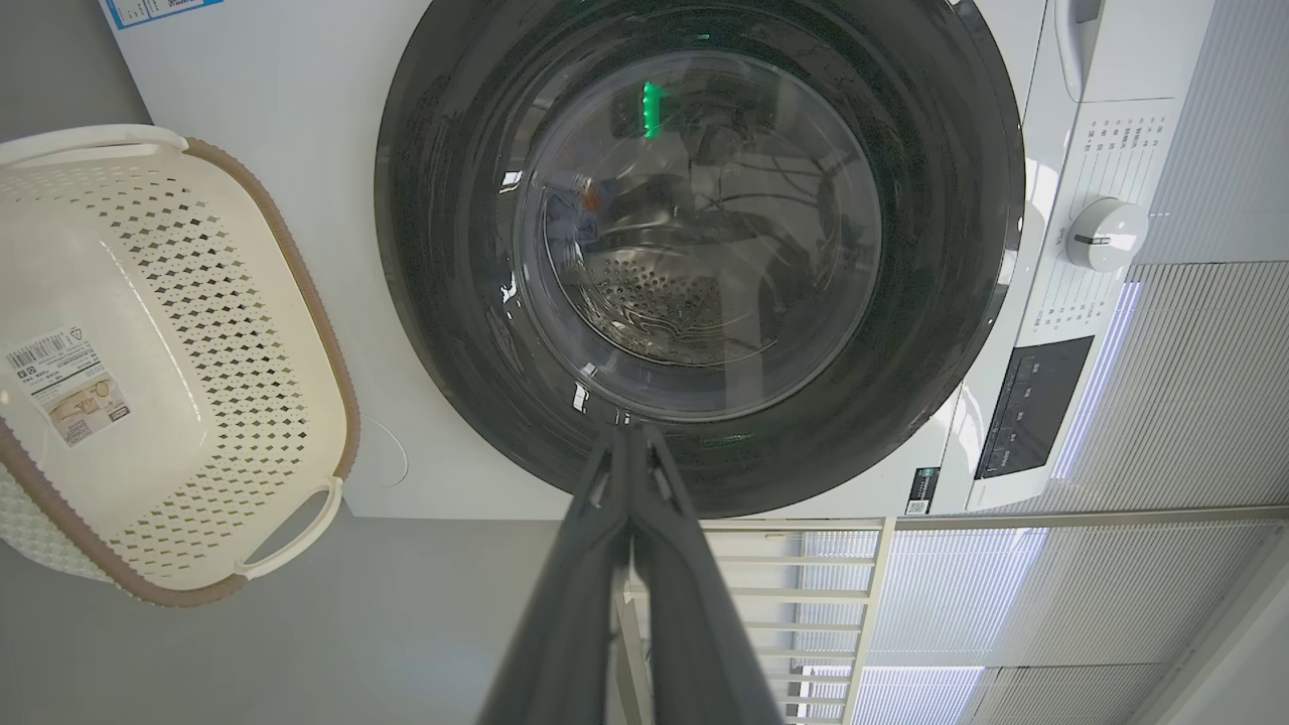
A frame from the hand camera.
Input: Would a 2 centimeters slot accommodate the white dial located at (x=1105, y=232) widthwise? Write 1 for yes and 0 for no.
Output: 0
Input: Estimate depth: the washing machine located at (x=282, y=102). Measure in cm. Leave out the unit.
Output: 34.7
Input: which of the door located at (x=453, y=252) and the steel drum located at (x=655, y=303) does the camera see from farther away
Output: steel drum
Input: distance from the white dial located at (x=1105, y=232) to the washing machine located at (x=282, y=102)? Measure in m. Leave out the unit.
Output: 0.584
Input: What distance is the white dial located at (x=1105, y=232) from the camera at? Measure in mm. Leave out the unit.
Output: 319
